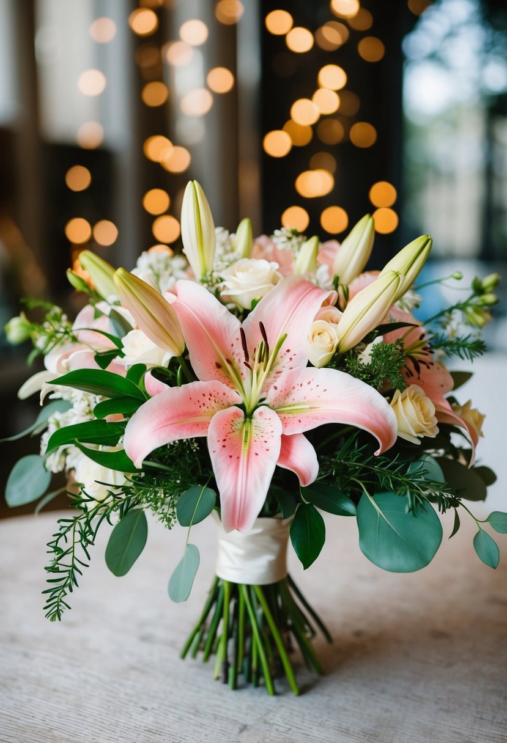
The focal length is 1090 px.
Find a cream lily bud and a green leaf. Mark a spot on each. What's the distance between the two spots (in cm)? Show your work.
Cream lily bud: pixel (197, 230), depth ≈ 83.3 cm
Green leaf: pixel (100, 384), depth ≈ 77.0 cm
Gap in the image plane ≈ 13.4 cm
Depth gap = 83.3 − 77.0 = 6.3 cm
Straight-line distance = √(gap in the image plane² + depth gap²) = √(13.4² + 6.3²) = 14.8 cm
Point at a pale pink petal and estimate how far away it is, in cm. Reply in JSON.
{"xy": [331, 403], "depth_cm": 74.9}
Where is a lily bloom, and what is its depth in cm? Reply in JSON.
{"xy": [254, 395], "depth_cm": 78.8}
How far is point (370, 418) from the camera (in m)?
0.730
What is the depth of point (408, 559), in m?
0.737
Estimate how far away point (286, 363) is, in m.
0.786
